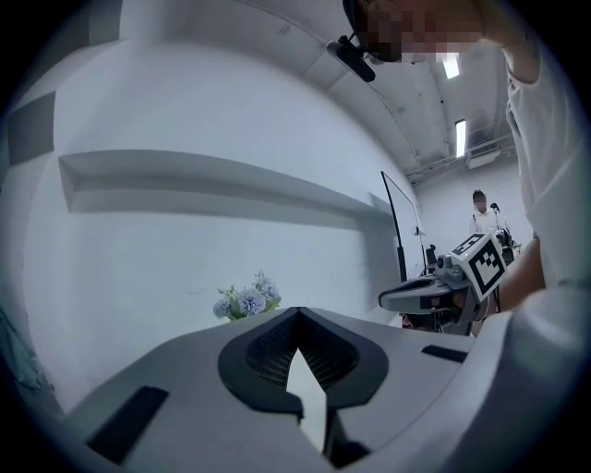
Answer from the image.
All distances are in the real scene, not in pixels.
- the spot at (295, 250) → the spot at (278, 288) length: 20.3 centimetres
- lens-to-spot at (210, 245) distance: 47.2 centimetres
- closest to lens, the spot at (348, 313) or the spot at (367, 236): The spot at (348, 313)
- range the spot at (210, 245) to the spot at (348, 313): 90.3 centimetres
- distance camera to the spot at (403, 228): 90.7 centimetres
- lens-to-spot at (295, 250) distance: 69.3 centimetres
